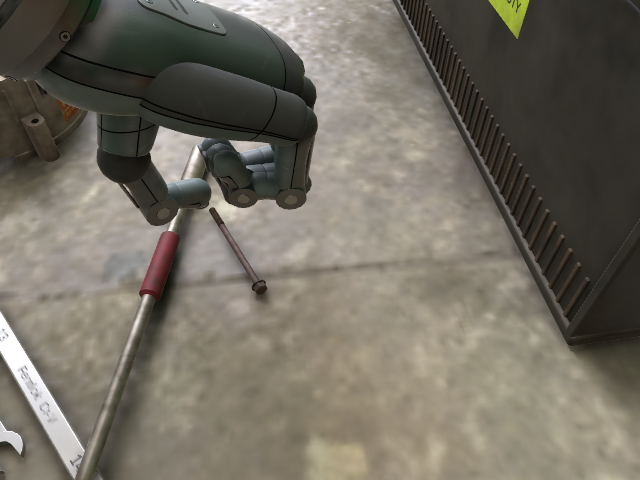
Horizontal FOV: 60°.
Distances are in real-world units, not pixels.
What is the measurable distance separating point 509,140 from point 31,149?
375 mm

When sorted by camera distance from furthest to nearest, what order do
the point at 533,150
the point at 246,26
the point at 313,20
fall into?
the point at 313,20 > the point at 533,150 > the point at 246,26

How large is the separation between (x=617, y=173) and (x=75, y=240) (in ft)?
1.146

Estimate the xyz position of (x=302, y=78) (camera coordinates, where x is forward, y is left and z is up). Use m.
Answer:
(0.263, 0.008, 0.077)

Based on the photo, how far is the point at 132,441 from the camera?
0.997ft

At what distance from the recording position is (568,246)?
33.6 cm

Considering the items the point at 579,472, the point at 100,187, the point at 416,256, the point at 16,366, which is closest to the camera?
the point at 579,472

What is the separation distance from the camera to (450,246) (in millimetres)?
397

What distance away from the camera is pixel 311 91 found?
0.877 feet

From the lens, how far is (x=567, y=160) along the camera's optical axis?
1.070 feet

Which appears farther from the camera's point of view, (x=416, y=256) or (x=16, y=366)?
(x=416, y=256)

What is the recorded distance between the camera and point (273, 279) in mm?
376

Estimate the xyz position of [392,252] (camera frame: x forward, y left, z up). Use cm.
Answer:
(39.3, -5.2, -0.9)

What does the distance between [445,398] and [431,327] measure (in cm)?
4.8

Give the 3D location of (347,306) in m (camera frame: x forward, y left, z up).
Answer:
(0.363, -0.018, -0.044)

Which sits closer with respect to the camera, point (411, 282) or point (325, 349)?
point (325, 349)

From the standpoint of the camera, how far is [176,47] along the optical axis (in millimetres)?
214

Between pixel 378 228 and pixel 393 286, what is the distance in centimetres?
5.3

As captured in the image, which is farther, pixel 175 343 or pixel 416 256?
pixel 416 256

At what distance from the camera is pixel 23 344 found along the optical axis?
1.121ft

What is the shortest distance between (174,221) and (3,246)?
123 mm

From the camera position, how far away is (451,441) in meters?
0.306

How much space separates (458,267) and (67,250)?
276mm
